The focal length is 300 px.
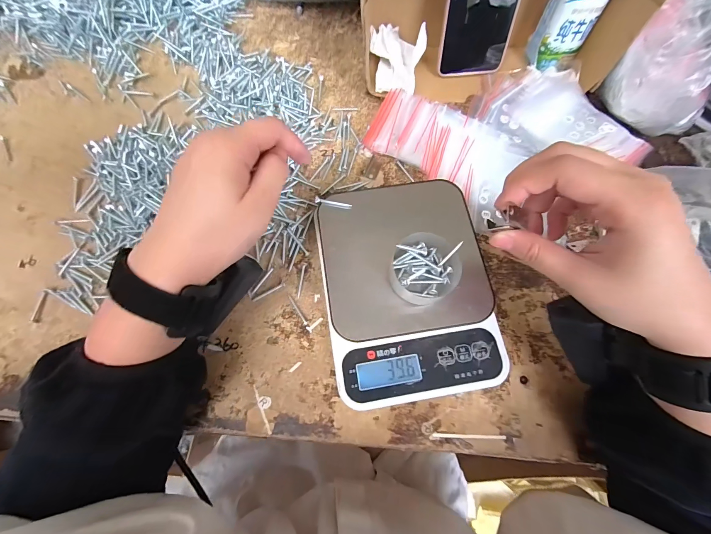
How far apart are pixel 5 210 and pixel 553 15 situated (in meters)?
0.61

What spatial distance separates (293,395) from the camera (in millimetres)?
261

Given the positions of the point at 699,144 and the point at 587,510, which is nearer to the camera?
the point at 587,510

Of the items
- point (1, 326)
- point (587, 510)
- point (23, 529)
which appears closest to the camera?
point (23, 529)

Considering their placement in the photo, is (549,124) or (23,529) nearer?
(23,529)

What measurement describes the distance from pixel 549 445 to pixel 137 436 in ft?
1.02

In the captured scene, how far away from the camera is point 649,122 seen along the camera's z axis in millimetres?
329

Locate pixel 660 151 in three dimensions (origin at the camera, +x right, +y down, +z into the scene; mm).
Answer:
(355, -134, 351)

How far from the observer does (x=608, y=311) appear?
168 millimetres

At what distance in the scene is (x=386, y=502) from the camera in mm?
277

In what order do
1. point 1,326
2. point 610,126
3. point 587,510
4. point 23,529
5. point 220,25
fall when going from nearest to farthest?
point 23,529 < point 587,510 < point 1,326 < point 610,126 < point 220,25

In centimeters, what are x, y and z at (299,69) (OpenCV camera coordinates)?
(-6.9, -24.5, 37.4)

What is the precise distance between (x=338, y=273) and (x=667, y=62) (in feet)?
1.21

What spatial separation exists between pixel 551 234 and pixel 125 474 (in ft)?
1.08

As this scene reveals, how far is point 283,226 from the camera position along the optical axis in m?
0.31

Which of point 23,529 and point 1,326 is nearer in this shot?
point 23,529

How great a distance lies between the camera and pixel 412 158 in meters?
0.32

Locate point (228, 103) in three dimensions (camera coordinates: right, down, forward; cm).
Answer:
(-13.9, -17.8, 33.0)

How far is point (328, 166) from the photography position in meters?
0.34

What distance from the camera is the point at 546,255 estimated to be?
17.8cm

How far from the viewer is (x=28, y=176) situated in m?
0.33

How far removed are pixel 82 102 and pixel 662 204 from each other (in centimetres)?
53.1

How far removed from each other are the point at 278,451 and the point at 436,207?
35.6cm
